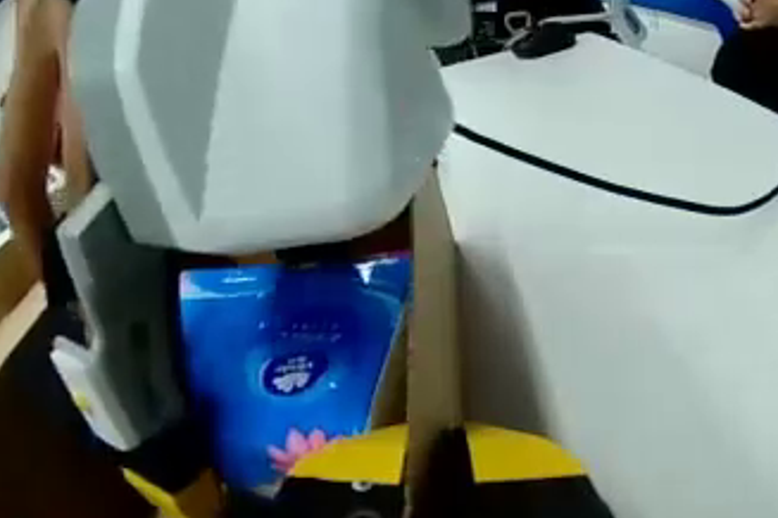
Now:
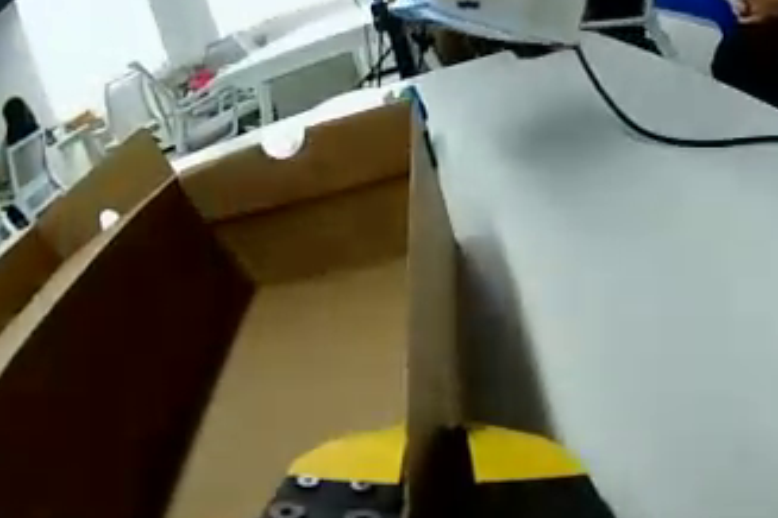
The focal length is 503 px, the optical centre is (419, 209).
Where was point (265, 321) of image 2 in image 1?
hidden
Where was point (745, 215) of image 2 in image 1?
[751, 226]
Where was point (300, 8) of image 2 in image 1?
hidden
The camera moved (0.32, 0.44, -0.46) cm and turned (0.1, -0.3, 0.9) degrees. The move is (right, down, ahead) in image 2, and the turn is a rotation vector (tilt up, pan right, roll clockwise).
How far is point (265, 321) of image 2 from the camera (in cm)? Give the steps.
Match in image 1: hidden, so can't triangulate
Estimated depth ≈ 27.1 cm
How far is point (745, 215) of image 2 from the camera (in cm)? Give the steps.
Match in image 1: (751, 226)
Lens distortion: too large to triangulate
Estimated depth ≈ 24.5 cm
